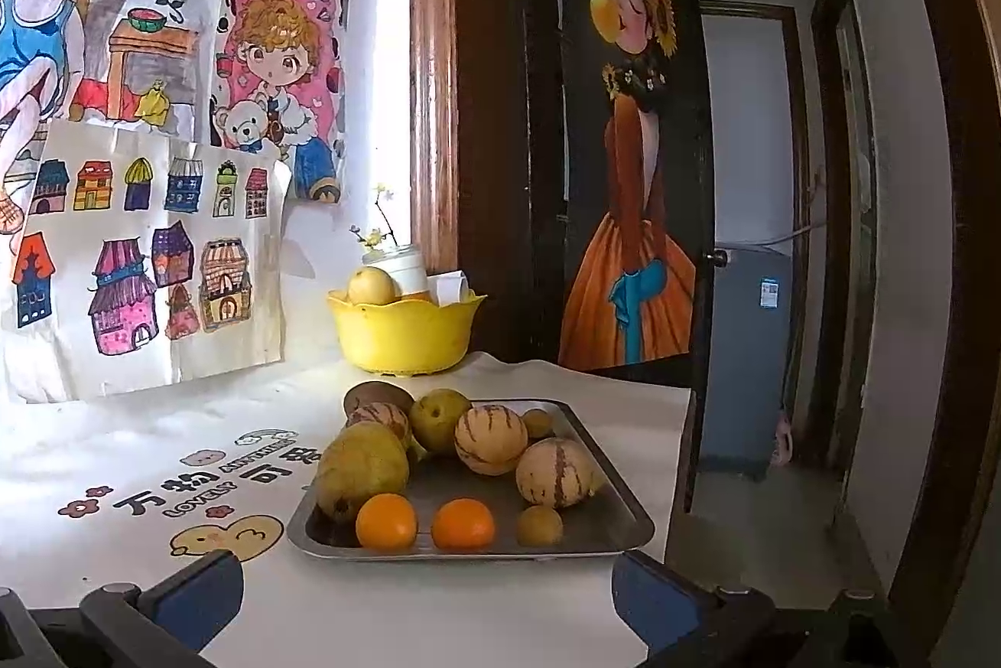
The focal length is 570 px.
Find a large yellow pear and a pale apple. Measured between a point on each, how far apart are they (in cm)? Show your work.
Large yellow pear: at (362, 466), depth ≈ 33.2 cm
Pale apple: at (372, 286), depth ≈ 66.3 cm
Difference across the image ≈ 18.6 cm
Depth difference = 66.3 - 33.2 = 33.1 cm
Distance = √(difference across the image² + depth difference²) = √(18.6² + 33.1²) = 38.0 cm
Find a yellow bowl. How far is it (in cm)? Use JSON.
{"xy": [402, 338], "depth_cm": 69.5}
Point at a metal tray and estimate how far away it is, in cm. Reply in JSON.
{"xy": [620, 503], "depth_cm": 33.6}
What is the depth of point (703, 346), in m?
1.540
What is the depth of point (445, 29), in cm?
72.9
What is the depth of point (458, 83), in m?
0.763
